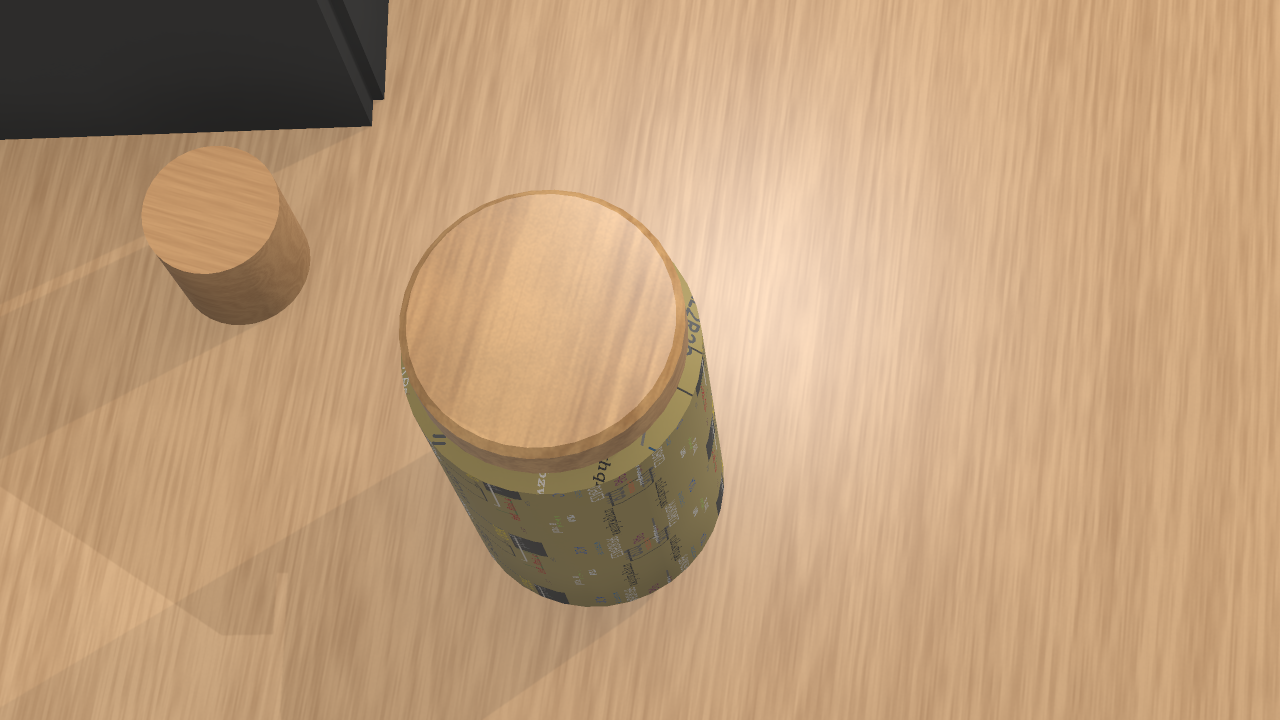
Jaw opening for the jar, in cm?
Approximately 7.0 centimetres.

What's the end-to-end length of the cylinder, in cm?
I'd put the cylinder at 5.5 centimetres.

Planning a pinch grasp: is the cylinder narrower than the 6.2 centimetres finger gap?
yep

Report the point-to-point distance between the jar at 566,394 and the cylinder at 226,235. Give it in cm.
I get 16.6 centimetres.

